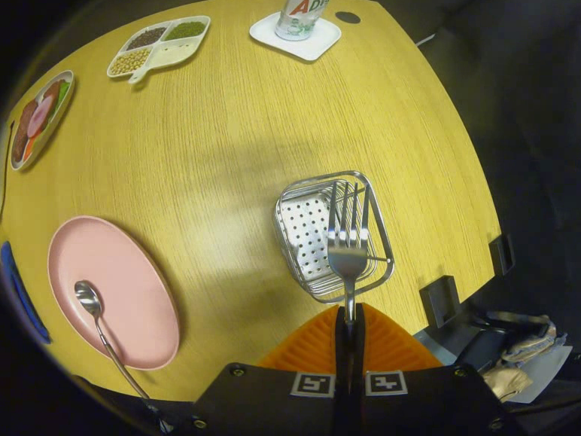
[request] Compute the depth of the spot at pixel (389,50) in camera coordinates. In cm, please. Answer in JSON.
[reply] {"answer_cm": 35.3}
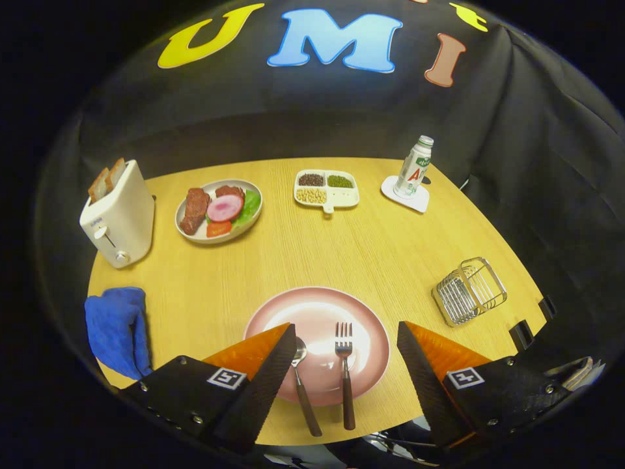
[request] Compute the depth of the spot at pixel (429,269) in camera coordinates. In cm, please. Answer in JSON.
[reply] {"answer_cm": 37.9}
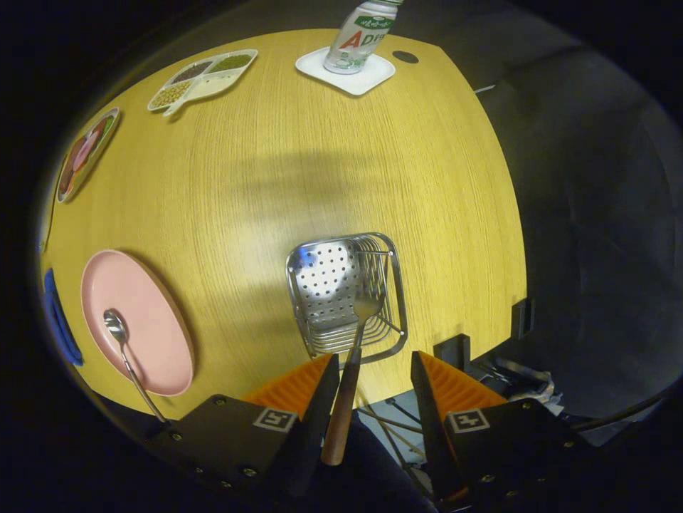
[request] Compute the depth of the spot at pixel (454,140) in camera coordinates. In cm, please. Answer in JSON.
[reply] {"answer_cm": 29.7}
